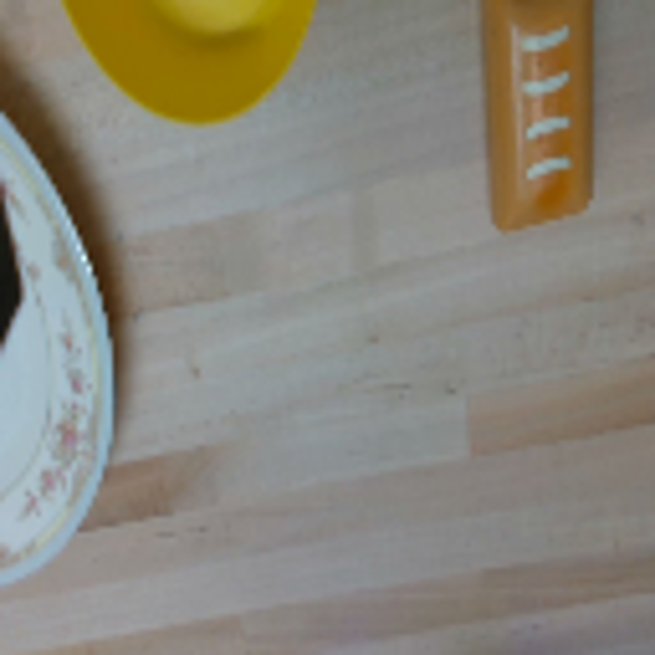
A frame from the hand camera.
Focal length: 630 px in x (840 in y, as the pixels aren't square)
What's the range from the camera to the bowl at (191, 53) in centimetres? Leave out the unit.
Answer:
31.2
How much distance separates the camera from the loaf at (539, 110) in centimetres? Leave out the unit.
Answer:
29.9
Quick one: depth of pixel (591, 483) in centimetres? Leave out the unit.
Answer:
41.3
